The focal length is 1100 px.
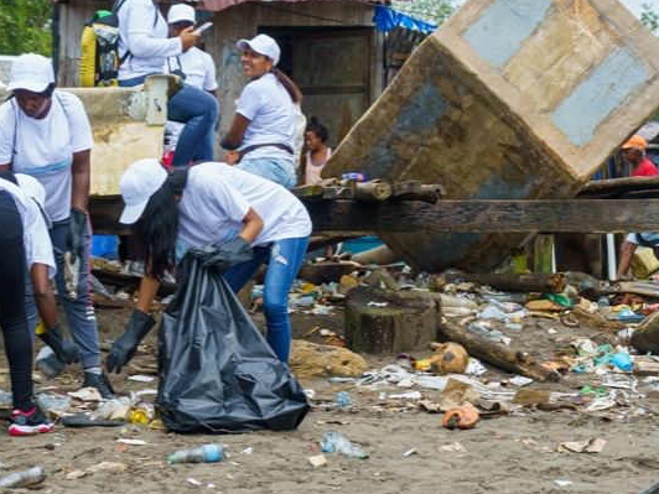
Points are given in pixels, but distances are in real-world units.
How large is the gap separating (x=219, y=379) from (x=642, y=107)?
386 centimetres

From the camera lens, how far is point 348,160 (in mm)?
8096

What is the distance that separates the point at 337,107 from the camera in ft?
42.3

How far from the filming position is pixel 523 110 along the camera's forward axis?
295 inches

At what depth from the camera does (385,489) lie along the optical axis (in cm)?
426

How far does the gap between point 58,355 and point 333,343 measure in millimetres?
2534

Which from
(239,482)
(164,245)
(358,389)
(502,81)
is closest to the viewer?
(239,482)

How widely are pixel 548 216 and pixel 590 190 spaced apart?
1.45m

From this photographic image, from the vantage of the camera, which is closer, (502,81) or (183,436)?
(183,436)

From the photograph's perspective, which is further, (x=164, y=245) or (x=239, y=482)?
(x=164, y=245)

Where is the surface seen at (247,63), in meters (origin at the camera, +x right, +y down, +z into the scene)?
(-0.51, -1.13, 6.79)

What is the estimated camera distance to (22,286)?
182 inches

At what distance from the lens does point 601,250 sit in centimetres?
1052

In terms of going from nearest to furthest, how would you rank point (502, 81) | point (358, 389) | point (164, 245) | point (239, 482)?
point (239, 482)
point (164, 245)
point (358, 389)
point (502, 81)

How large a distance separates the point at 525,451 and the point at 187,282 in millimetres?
1696

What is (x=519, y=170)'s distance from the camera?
7836 mm

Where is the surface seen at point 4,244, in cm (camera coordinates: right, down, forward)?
(-134, -1, 447)

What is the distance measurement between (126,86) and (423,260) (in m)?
3.61

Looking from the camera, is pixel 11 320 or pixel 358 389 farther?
pixel 358 389

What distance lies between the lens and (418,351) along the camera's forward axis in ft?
23.1

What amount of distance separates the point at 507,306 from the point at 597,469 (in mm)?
3689

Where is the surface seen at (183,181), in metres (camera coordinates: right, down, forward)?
(-0.68, -0.31, 5.13)

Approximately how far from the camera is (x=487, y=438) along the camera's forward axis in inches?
203
